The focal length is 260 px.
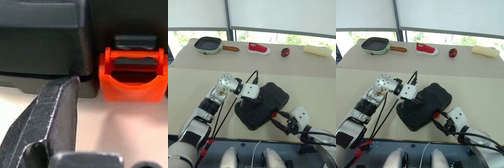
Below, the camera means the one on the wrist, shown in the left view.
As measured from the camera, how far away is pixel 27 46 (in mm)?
94

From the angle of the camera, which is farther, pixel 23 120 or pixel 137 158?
pixel 137 158

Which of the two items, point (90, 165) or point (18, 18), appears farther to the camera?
point (18, 18)

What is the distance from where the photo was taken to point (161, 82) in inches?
3.82

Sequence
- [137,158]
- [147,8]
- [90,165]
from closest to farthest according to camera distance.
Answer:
[90,165]
[147,8]
[137,158]

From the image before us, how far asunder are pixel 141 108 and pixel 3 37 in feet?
0.248

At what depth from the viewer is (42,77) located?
110 millimetres

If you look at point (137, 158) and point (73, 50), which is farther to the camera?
point (137, 158)

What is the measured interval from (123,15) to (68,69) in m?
0.029

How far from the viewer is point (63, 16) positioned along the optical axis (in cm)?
8.4

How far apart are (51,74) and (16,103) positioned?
0.046m

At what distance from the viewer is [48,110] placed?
0.075 meters

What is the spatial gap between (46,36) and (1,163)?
0.043 meters

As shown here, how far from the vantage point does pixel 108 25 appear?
0.301 feet

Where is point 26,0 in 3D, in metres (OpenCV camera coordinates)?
(-0.018, -0.027, 0.087)

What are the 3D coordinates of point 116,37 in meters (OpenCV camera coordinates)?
(0.012, -0.017, 0.095)

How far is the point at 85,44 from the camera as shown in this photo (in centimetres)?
8.9

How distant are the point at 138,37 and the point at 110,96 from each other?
0.032 metres

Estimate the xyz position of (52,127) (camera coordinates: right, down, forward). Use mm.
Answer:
(-8, 11, 68)

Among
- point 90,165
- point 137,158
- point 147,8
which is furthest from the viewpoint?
point 137,158

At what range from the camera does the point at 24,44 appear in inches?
3.70

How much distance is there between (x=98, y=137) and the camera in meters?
0.130

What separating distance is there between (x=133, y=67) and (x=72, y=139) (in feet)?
0.112
